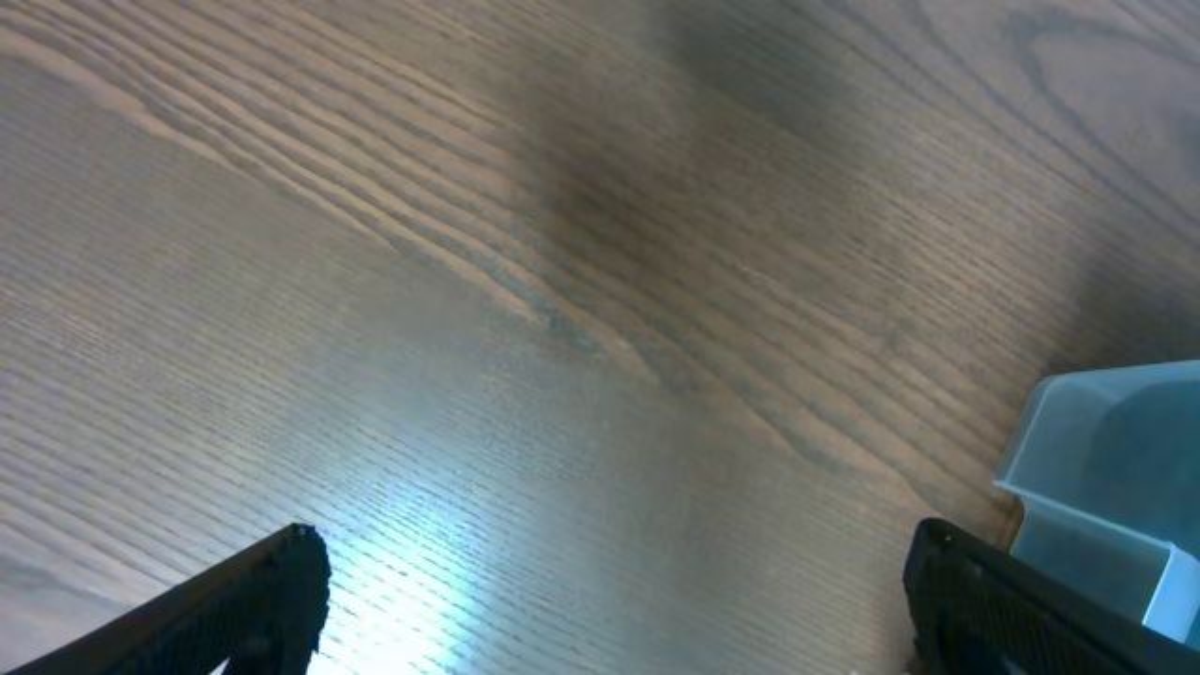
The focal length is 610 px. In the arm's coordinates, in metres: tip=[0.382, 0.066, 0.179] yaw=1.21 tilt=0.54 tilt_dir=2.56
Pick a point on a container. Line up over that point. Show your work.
Container: at (1107, 467)
Where the gripper would land: (550, 439)
Gap right in the picture ≈ 0.210 m
Gap up in the picture ≈ -0.005 m
Picture right, in the arm's axes = (cos(yaw), sin(yaw)) = (cos(1.21), sin(1.21)) = (0.353, 0.936)
Picture up, in the arm's axes = (-sin(yaw), cos(yaw)) = (-0.936, 0.353)
Move = gap right × picture right + gap up × picture up = 0.210 × (0.353, 0.936) + (-0.005) × (-0.936, 0.353) = (0.079, 0.195) m
Goal = tip + move = (0.382, 0.066) + (0.079, 0.195) = (0.461, 0.261) m
Distance to move = √(0.079² + 0.195²) = 0.210 m
Lined up to begin with (within 0.02 m)? 0.210 ≥ 0.02, so no
